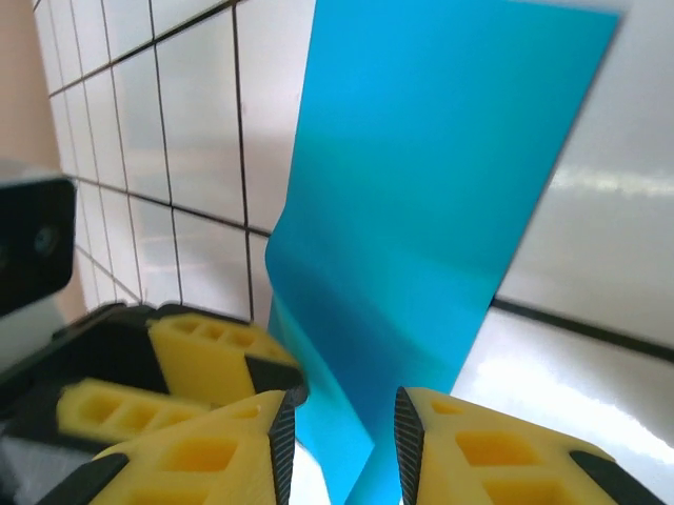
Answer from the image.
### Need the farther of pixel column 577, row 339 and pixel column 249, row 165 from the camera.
Pixel column 249, row 165.

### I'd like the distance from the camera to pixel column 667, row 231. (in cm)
7.9cm.

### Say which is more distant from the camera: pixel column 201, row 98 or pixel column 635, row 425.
Pixel column 201, row 98.

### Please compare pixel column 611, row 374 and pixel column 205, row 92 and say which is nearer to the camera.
Pixel column 611, row 374.

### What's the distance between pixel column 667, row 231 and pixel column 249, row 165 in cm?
15.8cm.

